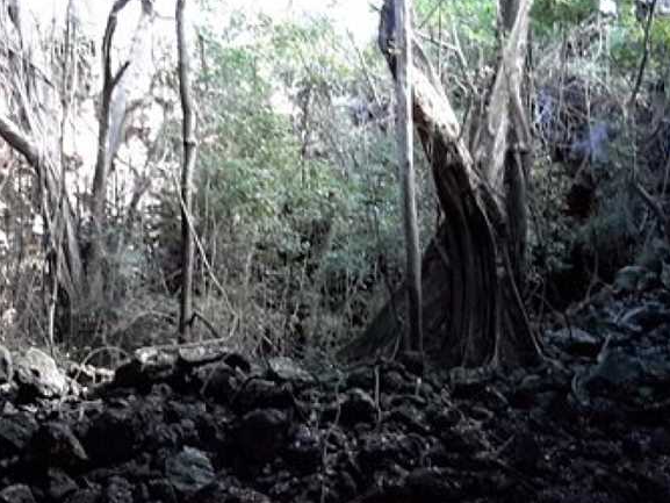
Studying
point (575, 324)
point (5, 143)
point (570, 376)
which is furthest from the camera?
point (5, 143)

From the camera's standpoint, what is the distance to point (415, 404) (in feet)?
15.4

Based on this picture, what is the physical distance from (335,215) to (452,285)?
3016 mm

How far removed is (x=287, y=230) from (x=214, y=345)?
9.47 ft

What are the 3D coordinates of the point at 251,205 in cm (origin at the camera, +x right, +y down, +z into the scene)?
(-71, -39, 844)

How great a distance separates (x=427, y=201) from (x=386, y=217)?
56 cm

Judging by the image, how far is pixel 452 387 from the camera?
16.3 feet

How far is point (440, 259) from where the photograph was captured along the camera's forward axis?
595 cm

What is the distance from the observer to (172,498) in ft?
12.6

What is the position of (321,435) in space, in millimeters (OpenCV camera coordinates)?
(-61, 784, 4312)

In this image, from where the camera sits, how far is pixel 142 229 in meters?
8.50

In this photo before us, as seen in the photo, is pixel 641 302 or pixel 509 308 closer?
pixel 509 308

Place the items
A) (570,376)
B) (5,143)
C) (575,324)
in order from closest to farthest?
(570,376) → (575,324) → (5,143)

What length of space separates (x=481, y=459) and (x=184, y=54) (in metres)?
3.18

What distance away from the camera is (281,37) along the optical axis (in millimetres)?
8247

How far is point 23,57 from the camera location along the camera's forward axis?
7.23m

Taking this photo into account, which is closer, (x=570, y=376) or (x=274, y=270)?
(x=570, y=376)

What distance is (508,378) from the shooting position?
17.1ft

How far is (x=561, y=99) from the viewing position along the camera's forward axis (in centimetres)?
858

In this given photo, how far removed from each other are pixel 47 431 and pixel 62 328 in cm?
325

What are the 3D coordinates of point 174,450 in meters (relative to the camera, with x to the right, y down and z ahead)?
(-0.67, 0.83, 4.18)

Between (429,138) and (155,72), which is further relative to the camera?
(155,72)

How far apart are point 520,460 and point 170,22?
588 centimetres
